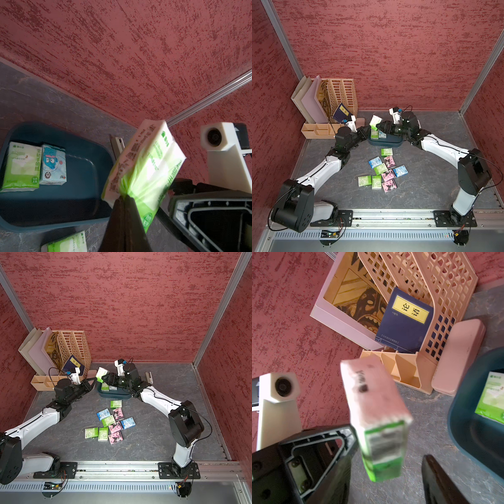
The up/down offset of the file rack at (438, 285) from the tool axis, in the gripper's frame, is 11.7 centimeters up.
To land the fingertips on the blue book at (404, 320), translate the gripper 5.0 centimeters to the right, 4.8 centimeters up and 34.8 centimeters forward.
Looking at the green packet at (377, 415) and the box at (461, 411), the one closer to the robot's fingers is the green packet.
The left/right displacement of the file rack at (438, 285) relative to the tool tip is 11.8 centimeters to the right.
The distance from the camera to the pink case at (458, 354) is 32.2 centimeters.
